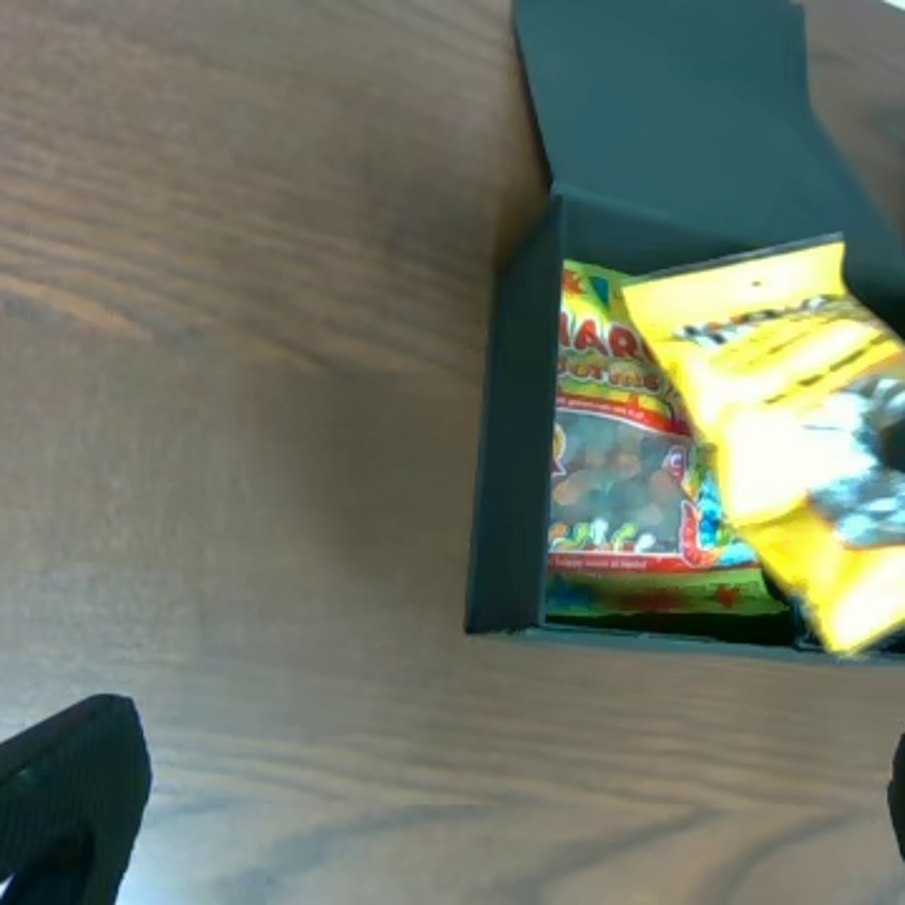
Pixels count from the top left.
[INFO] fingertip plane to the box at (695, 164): 14 inches
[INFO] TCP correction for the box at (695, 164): right 3 inches; up 1 inch
